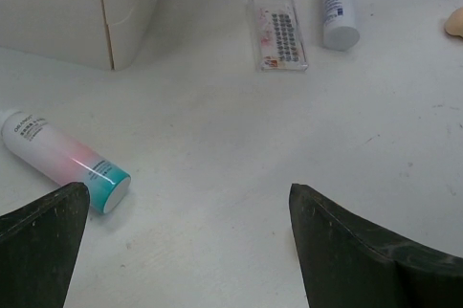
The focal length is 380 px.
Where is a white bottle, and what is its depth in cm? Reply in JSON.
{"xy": [342, 35], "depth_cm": 47.5}
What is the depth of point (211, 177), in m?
0.400
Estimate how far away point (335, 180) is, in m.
0.415
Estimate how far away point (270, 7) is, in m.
0.520
